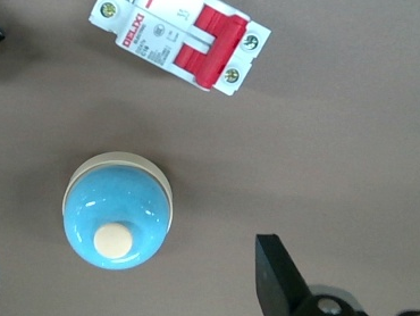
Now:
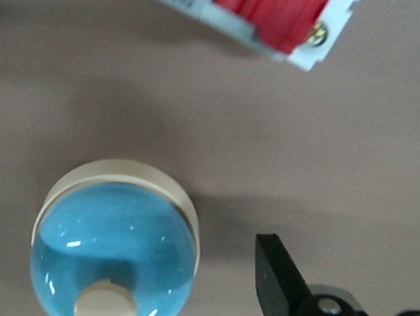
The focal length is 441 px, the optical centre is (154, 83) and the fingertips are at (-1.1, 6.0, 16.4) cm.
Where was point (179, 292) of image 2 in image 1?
[161, 231]
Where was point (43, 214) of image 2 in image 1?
[72, 185]
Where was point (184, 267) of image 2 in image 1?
[163, 217]
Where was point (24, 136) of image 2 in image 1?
[59, 133]
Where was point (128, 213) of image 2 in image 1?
[127, 183]
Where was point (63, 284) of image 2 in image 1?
[85, 227]
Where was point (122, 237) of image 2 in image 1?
[123, 198]
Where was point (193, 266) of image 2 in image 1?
[169, 216]
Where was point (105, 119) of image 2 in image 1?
[112, 125]
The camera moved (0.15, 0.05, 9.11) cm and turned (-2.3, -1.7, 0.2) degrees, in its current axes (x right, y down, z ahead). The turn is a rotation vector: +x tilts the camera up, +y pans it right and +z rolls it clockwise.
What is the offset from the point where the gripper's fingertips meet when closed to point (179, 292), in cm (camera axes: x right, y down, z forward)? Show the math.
Same point in image 1: (161, 231)
Lens distortion: small
Corrected for the turn = (161, 231) rotated by (2.3, 1.7, -0.2) degrees = (174, 212)
Disparity in y = 212 - 292 = -80 px
Pixels from centre = 212 - 83 = 129 px
Depth = (focal length * move down - pixels from centre * move ahead) / disparity = (441 * 0.05 - 129 * 9.11) / (-80) = (22.05 - 1175.19) / (-80) = -1153.14 / (-80) = 14.4 cm
Right of the camera = (x - centre x) * depth / focal length = (179 - 154) * 14.4 / 441 = 0.8 cm
Down from the camera = (y - centre y) * depth / focal length = (292 - 83) * 14.4 / 441 = 6.8 cm
Offset = (right, down, depth) - fingertips = (0.8, 6.8, 14.4) - (-1.1, 6.0, 16.4) = (1.9, 0.8, -2.0) cm
If I closed now, would that point be between the fingertips? yes
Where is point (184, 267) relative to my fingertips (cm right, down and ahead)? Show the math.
Same point in image 1: (163, 217)
Lens distortion: small
Corrected for the turn = (163, 217) rotated by (2.3, 1.7, -0.2) degrees = (176, 198)
Disparity in y = 198 - 267 = -69 px
Pixels from centre = 198 - 83 = 115 px
Depth = (focal length * move down - pixels from centre * move ahead) / disparity = (441 * 0.05 - 115 * 9.11) / (-69) = (22.05 - 1047.65) / (-69) = -1025.6 / (-69) = 14.9 cm
Right of the camera = (x - centre x) * depth / focal length = (184 - 154) * 14.9 / 441 = 1.0 cm
Down from the camera = (y - centre y) * depth / focal length = (267 - 83) * 14.9 / 441 = 6.2 cm
Offset = (right, down, depth) - fingertips = (1.0, 6.2, 14.9) - (-1.1, 6.0, 16.4) = (2.1, 0.2, -1.5) cm
If I closed now, would that point be between the fingertips? maybe
